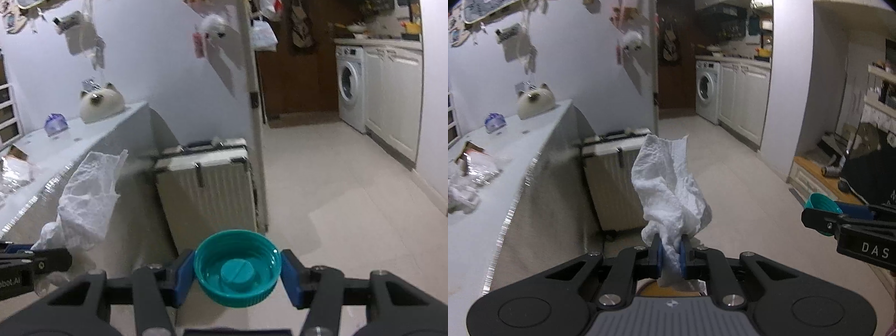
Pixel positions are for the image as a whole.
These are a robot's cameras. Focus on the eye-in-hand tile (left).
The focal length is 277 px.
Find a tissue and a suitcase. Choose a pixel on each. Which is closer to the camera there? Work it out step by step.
Tissue: at (89, 201), depth ≈ 22.4 cm
Suitcase: at (208, 190), depth ≈ 99.7 cm
Depths: 22.4 < 99.7
Answer: tissue
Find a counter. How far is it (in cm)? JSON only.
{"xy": [60, 152], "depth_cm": 61.5}
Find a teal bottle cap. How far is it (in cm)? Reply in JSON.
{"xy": [238, 274], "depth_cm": 13.4}
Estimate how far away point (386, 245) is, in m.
1.191
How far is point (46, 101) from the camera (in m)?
1.032
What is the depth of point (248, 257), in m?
0.152
